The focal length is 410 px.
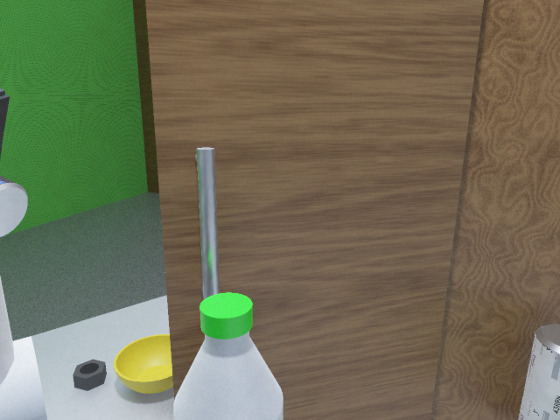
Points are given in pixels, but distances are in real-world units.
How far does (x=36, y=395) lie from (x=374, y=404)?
0.956 ft

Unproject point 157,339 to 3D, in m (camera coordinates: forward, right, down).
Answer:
(0.524, -0.156, 0.165)

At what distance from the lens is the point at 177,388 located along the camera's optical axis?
325mm

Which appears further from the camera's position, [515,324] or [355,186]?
[515,324]

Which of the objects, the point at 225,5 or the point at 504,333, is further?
the point at 504,333

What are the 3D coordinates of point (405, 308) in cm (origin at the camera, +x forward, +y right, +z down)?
(37.2, 11.3, 8.9)

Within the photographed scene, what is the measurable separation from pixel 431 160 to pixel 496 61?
95 mm

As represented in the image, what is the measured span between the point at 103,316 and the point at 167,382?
23.8 centimetres

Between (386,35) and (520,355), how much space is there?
1.092 ft

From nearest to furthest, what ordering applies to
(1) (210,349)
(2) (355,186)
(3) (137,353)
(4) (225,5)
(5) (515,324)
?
(1) (210,349) → (4) (225,5) → (2) (355,186) → (5) (515,324) → (3) (137,353)

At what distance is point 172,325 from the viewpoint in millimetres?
311

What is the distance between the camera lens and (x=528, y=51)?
0.333 metres

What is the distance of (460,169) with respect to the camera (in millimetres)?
350

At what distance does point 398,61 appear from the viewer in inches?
12.13

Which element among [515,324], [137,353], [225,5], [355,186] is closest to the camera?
[225,5]

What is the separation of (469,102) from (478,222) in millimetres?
108

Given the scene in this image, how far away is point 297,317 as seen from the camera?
0.341m

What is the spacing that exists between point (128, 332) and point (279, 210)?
0.397m

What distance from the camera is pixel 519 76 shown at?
0.338 meters

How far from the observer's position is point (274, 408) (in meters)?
0.242

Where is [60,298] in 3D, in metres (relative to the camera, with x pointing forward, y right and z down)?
(2.353, -1.250, 0.506)

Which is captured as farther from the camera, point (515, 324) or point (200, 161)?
point (515, 324)

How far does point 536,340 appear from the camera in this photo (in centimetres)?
35.5
